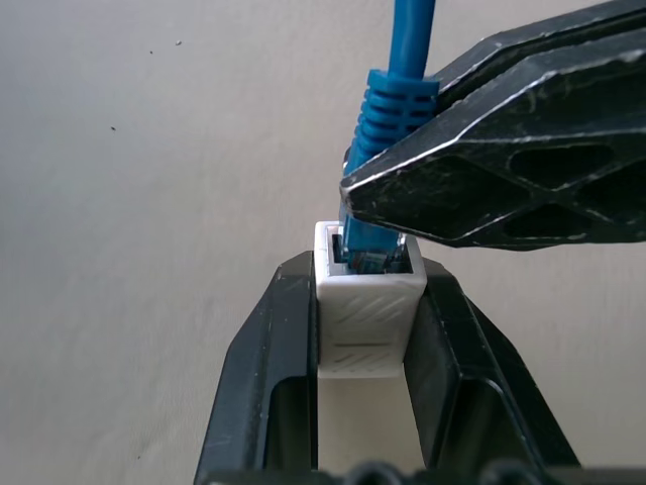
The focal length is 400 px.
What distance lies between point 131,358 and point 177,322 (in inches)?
0.51

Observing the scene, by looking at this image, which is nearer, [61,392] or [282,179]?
[61,392]

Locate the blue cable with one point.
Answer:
[389, 112]

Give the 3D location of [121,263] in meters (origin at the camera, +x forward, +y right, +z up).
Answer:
(0.106, -0.053, -0.005)

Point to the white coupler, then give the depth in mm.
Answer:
(367, 318), 79 mm

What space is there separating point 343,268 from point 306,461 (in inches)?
1.32

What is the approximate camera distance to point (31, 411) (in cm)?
8.8

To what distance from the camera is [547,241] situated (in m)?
0.06

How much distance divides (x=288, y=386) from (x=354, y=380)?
41 millimetres

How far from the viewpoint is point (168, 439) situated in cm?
9.0

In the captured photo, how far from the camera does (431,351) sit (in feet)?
0.22

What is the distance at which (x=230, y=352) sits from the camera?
0.212 ft

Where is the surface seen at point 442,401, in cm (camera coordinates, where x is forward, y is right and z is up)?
(6.2, 1.9, -2.5)

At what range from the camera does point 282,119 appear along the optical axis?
5.41 inches

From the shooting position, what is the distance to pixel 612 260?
13.0 cm

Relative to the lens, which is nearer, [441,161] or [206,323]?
[441,161]

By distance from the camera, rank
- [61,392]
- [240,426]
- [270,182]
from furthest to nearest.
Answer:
1. [270,182]
2. [61,392]
3. [240,426]

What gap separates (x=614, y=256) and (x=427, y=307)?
0.317 feet

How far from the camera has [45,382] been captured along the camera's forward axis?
0.09 metres
